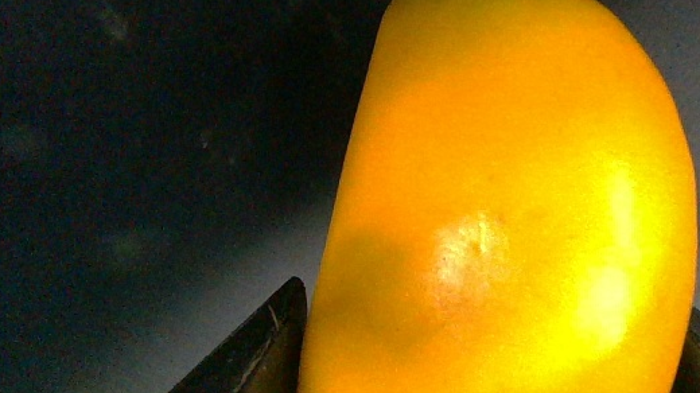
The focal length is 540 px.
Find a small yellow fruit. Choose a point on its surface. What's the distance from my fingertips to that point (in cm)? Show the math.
Where the fingertips would meet: pixel (471, 299), depth ≈ 10.0 cm
Small yellow fruit: pixel (502, 300), depth ≈ 6.9 cm
Forward = object depth - fingertip depth = 6.9 - 10.0 = -3.1 cm
Right of the fingertips ≈ 0.2 cm
Down from the fingertips ≈ -0.7 cm
Total distance = sqrt(forward^2 + right^2 + down^2) = sqrt((-3.1)^2 + 0.2^2 + (-0.7)^2) = 3.2 cm
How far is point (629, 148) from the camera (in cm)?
7.0
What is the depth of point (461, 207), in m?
0.070
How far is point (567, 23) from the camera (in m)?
0.075
